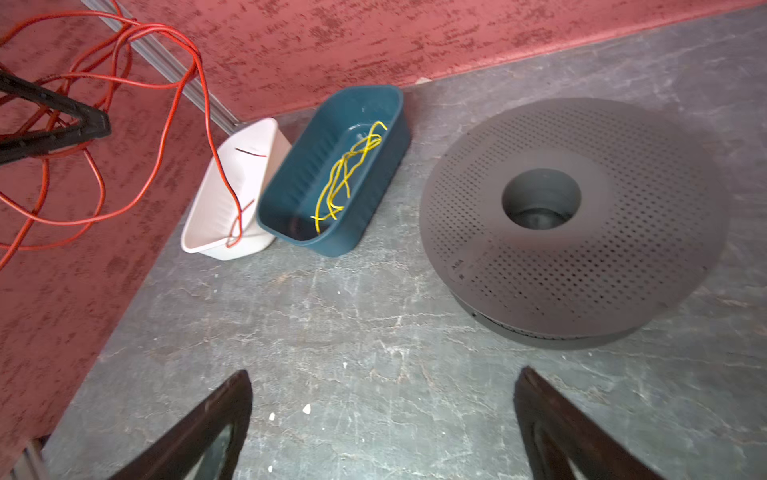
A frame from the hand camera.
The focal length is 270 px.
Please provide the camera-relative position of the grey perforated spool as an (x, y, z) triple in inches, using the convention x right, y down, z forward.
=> (5.0, 1.3, 7.2)
